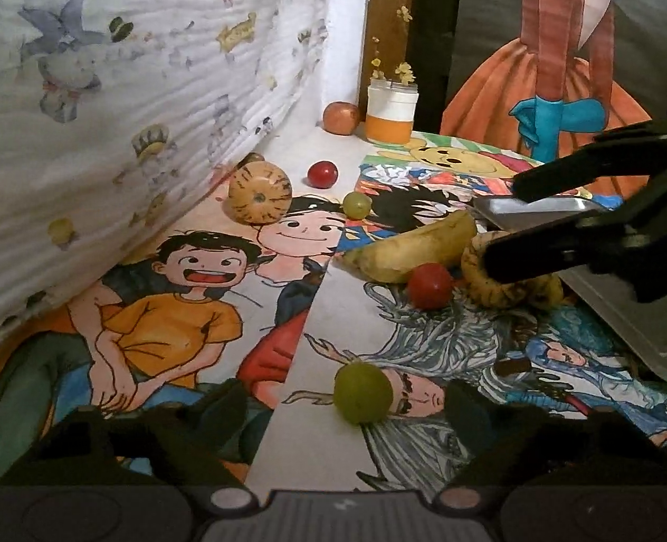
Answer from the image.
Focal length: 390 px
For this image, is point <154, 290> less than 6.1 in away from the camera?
No.
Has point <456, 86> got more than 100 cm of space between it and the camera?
No.
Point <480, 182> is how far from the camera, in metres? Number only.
0.462
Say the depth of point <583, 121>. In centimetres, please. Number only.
75.8
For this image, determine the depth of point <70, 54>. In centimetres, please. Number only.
13.1
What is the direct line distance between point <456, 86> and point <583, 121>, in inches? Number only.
12.9
